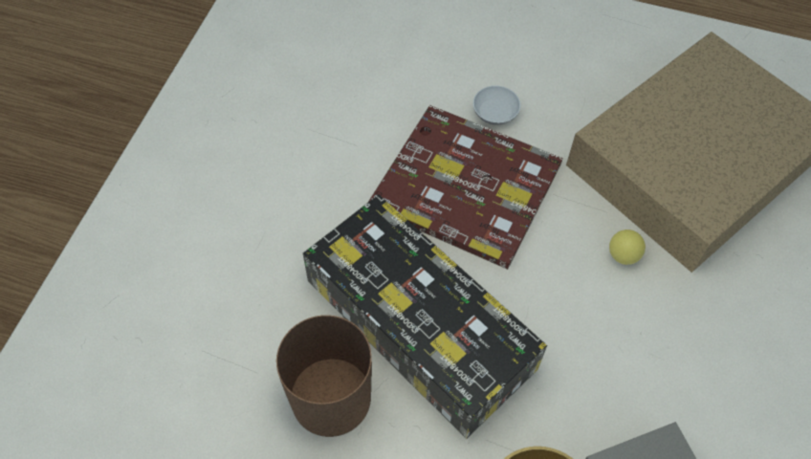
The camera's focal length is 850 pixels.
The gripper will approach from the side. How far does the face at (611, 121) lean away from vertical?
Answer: 90°
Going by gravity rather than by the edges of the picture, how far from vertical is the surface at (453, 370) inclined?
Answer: 90°
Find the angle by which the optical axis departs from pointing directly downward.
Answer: 31°
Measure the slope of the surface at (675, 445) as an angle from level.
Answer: 0°
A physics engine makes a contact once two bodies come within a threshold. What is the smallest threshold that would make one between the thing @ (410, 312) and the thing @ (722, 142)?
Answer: 22 centimeters
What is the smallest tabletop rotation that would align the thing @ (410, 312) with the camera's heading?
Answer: 45°
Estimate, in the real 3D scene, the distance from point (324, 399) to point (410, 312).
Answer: 13 centimeters
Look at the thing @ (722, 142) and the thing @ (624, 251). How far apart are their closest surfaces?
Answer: 2 centimeters
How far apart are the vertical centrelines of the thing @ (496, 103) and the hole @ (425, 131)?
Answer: 10 centimeters
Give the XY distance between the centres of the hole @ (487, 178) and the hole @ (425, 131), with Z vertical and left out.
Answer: 10 centimeters
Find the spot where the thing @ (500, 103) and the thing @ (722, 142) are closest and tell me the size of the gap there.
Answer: 9 centimeters
